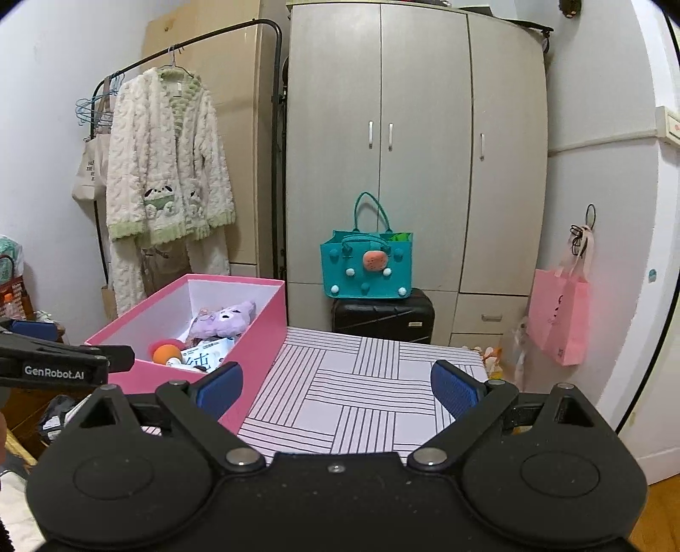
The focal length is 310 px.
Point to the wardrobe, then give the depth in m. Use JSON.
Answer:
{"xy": [417, 149], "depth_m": 1.058}

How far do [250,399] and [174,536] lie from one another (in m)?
0.39

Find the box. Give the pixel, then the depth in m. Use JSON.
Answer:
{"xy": [255, 336], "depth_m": 0.407}

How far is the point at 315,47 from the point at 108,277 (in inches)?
55.36

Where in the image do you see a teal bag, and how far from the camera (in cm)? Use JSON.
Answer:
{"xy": [366, 263], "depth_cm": 100.5}

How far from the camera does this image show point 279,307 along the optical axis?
514 millimetres

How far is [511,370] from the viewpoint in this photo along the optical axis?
3.864ft

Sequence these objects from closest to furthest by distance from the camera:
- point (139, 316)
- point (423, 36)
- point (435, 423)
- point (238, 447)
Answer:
1. point (238, 447)
2. point (435, 423)
3. point (139, 316)
4. point (423, 36)

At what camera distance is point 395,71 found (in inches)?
37.49

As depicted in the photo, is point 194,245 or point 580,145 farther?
point 194,245

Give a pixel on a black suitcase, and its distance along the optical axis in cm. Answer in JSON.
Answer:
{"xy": [383, 316], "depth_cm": 105.6}

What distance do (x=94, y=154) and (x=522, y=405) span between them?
1535 mm

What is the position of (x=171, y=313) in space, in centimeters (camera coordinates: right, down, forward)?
(-29.5, 3.2, 51.5)

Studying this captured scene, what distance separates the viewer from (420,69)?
937 millimetres

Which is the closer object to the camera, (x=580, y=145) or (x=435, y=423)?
(x=435, y=423)

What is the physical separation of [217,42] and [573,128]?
1.54 m

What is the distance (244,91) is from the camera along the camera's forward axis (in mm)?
1118

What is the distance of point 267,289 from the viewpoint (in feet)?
1.80

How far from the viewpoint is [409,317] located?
1052 mm

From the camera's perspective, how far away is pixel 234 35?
3.339 ft

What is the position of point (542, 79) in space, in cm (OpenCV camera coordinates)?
(85.4, -89.1, 86.7)

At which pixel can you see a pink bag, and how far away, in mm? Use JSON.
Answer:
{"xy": [561, 314], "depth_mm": 826}
